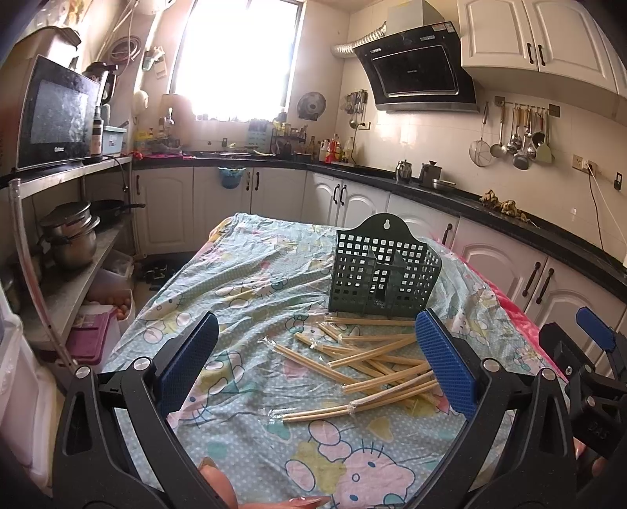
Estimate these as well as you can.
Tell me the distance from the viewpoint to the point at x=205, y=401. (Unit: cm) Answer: 20.0 cm
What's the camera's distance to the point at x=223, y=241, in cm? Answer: 60.1 cm
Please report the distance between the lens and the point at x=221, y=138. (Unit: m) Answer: 1.816 m
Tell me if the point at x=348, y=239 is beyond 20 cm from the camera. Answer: yes
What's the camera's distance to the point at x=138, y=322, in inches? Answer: 10.7 in
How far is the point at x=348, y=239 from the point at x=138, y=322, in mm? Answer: 368 mm
